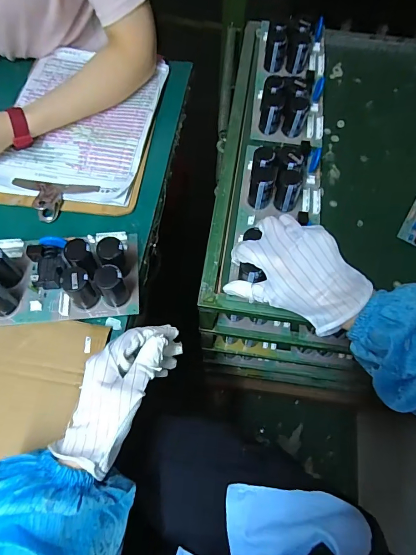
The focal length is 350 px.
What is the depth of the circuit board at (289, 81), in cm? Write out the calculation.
Edge pixels: (292, 20), (285, 142)
Real size ~ 19.6 cm
Size in the image = sqrt((292 - 285)**2 + (142 - 20)**2) = 122 px
Depth = focal length * real size / size in the image = 350 * 19.6 / 122 = 56.2 cm
